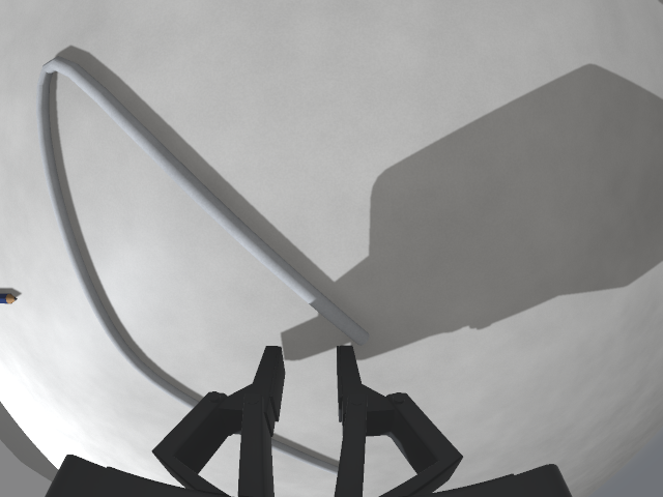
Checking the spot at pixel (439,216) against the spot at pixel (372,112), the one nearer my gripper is the spot at pixel (439,216).
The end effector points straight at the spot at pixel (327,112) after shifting 0.9 centimeters right and 10.4 centimeters up.
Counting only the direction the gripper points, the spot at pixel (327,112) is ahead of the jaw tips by 0.5 centimeters.
